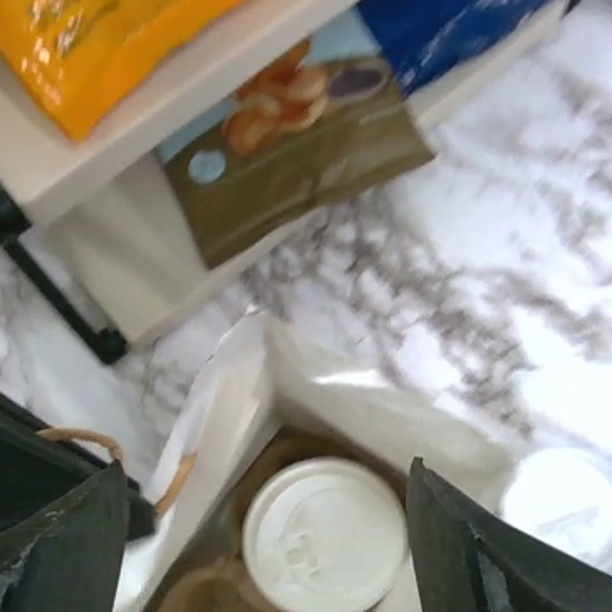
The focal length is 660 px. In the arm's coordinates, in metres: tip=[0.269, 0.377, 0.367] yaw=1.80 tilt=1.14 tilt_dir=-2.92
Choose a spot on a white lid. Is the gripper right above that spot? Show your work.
White lid: pixel (324, 523)
Where the gripper would land: (277, 540)
Offset right in the picture ≈ 0.026 m
Offset up in the picture ≈ 0.008 m
Picture right, in the arm's axes = (cos(yaw), sin(yaw)) = (cos(1.80), sin(1.80)) = (-0.227, 0.974)
Picture up, in the arm's axes = (-sin(yaw), cos(yaw)) = (-0.974, -0.227)
Move = offset right * picture right + offset up * picture up = 0.026 * (-0.227, 0.974) + 0.008 * (-0.974, -0.227) = (-0.014, 0.024) m
New position = tip + move = (0.269, 0.377) + (-0.014, 0.024) = (0.255, 0.401) m
Length of the move = sqrt((-0.014)^2 + 0.024^2) = 0.028 m
Lined up (within 0.02 m)? 0.028 >= 0.02, so no
